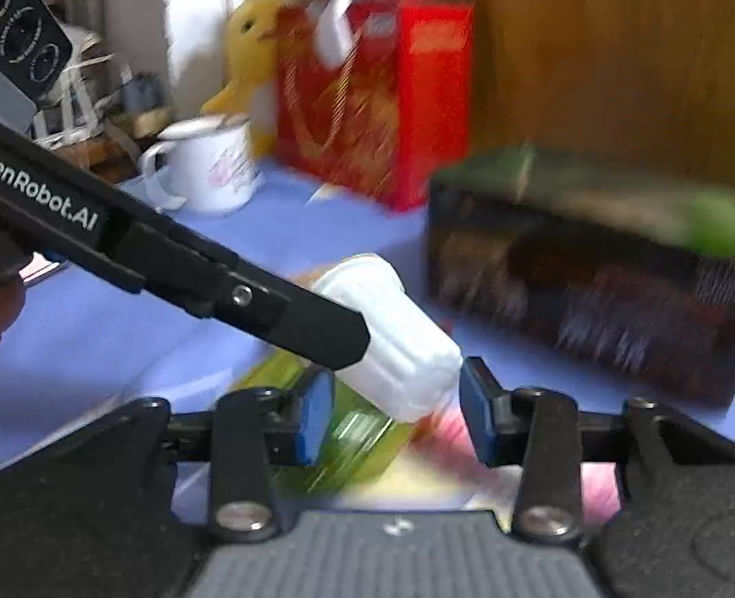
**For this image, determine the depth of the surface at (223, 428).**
3.3 inches

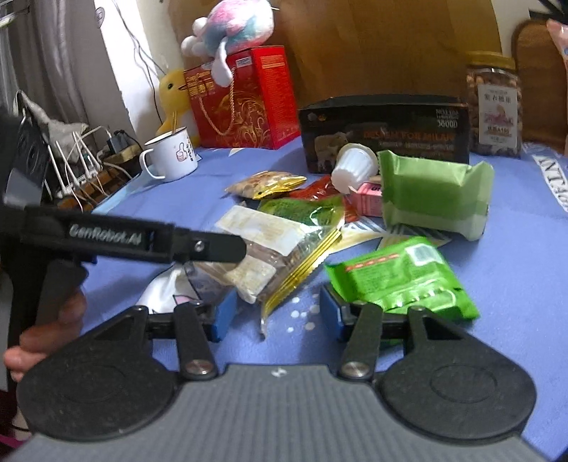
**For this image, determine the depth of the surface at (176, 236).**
4.7 inches

